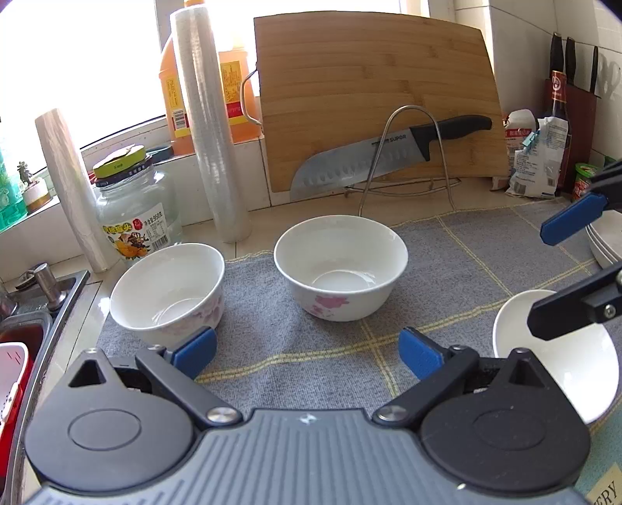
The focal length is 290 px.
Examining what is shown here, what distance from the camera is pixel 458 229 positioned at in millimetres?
338

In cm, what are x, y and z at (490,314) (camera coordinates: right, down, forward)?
(16.6, 4.8, 22.4)

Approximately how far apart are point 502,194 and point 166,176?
0.527 meters

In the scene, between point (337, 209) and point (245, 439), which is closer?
point (245, 439)

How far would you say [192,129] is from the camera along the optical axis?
28.8 centimetres

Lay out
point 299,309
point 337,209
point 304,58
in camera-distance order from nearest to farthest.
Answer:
point 299,309
point 304,58
point 337,209

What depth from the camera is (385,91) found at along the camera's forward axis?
1.043 feet

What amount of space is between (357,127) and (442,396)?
333 mm

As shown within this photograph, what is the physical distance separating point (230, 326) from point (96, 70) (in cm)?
57.2

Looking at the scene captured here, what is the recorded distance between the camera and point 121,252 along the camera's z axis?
0.315m

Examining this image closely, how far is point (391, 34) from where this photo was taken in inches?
11.64

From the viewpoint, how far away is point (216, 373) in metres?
0.209

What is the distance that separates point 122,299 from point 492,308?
1.118 ft

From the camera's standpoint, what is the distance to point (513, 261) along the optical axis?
275mm

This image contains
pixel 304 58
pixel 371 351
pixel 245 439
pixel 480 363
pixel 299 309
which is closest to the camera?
pixel 245 439

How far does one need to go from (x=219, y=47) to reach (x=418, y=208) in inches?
14.44

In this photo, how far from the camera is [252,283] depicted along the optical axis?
0.297m

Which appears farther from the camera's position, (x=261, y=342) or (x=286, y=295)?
(x=286, y=295)

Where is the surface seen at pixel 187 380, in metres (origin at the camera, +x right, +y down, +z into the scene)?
(-0.035, 0.035, 0.075)

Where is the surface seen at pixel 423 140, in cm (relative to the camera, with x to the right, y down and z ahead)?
(14.6, -15.4, 32.5)

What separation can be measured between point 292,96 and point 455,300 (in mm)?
295

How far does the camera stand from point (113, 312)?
0.654 feet

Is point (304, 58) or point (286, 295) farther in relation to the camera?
point (304, 58)
